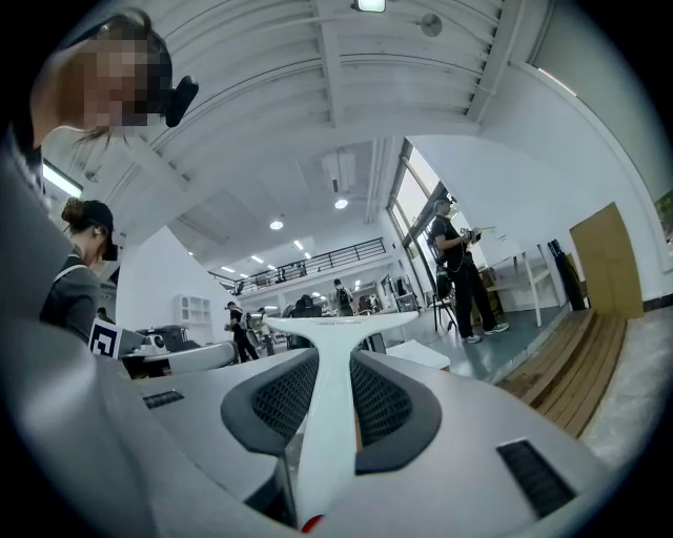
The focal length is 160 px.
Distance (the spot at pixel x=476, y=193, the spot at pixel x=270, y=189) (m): 6.00
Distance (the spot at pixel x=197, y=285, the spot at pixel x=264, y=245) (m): 4.43
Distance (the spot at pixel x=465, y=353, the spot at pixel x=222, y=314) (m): 5.54
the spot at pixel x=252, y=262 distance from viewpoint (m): 7.51
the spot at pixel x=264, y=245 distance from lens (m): 7.50
